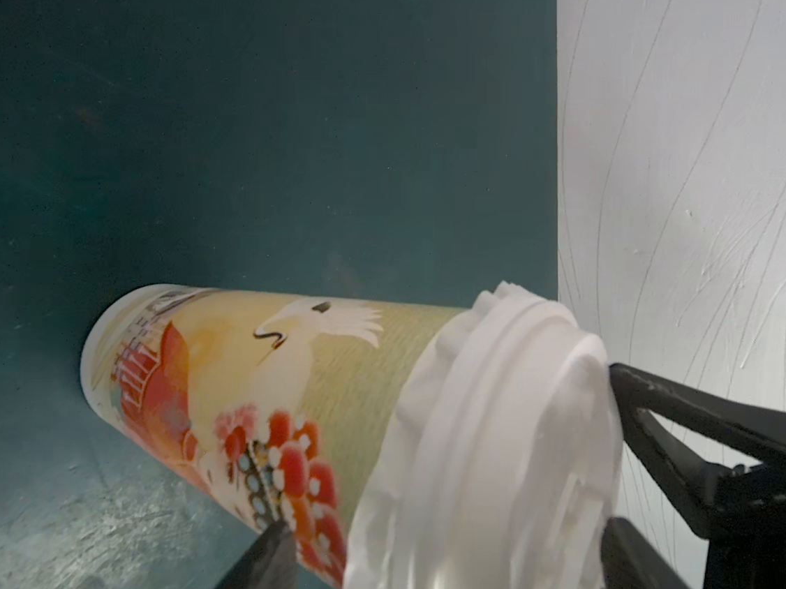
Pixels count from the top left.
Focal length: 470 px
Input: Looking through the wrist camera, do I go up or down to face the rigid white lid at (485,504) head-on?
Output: Up, toward the rigid white lid at (485,504).
